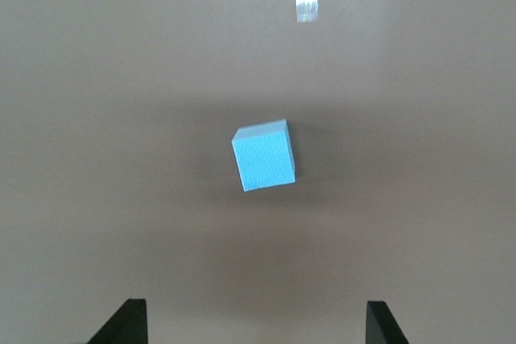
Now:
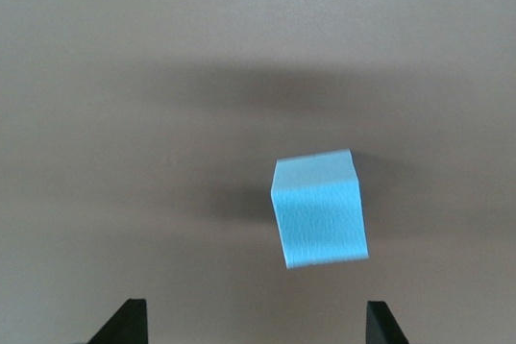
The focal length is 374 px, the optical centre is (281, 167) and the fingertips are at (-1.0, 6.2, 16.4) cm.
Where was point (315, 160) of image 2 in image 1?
[263, 126]
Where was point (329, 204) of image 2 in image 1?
[268, 145]
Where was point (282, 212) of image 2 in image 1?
[239, 154]
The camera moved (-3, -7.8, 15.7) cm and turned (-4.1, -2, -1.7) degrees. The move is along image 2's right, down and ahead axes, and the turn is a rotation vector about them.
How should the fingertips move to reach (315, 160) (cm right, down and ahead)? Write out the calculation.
In image 1: (263, 126)
Lens distortion: small
With the camera's turn undone = (263, 126) rotated by (4.1, 2, 1.7) degrees = (278, 98)
Parallax in y = 98 - 160 = -62 px
Pixels from centre = 98 - 167 = -69 px
Depth = (focal length × move down - pixels from centre × move ahead) / parallax = (374 × (-7.8) - (-69) × 15.7) / (-62) = (-2917.2 - (-1083.3)) / (-62) = -1833.9 / (-62) = 29.6 cm
Right of the camera = (x - centre x) × depth / focal length = (315 - 281) × 29.6 / 374 = 2.7 cm
Down from the camera = (y - centre y) × depth / focal length = (160 - 167) × 29.6 / 374 = -0.6 cm
Offset = (right, down, depth) - fingertips = (2.7, -0.6, 29.6) - (-1.0, 6.2, 16.4) = (3.7, -6.8, 13.2) cm
If I closed now, would that point be between the fingertips? no
